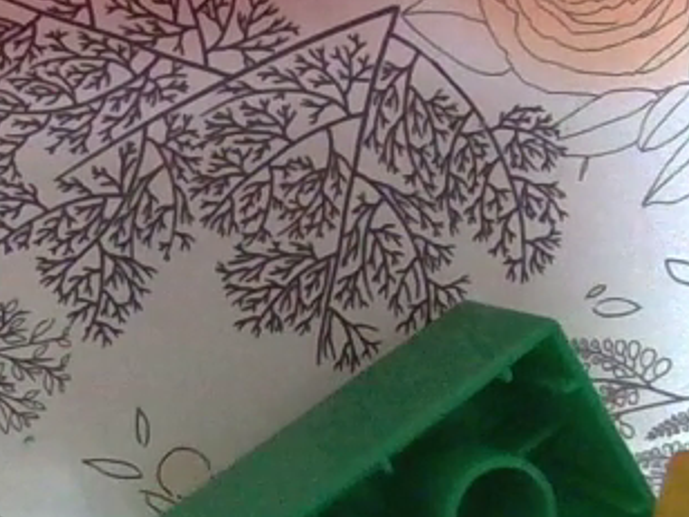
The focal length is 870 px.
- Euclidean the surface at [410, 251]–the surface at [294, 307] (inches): 0.7
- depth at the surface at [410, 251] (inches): 4.7
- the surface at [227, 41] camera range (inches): 4.4
